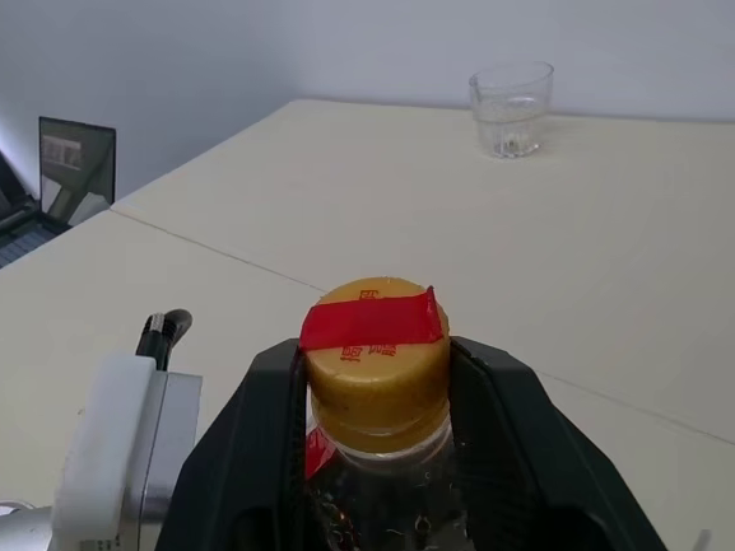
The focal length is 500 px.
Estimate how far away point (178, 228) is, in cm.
59.0
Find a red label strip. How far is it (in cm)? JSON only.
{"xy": [390, 318], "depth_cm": 9.4}
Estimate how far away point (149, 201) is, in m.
0.674
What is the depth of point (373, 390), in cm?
8.3
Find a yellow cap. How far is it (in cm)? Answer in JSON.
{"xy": [378, 395], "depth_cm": 8.4}
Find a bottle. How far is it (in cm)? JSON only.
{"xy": [387, 508], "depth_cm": 9.9}
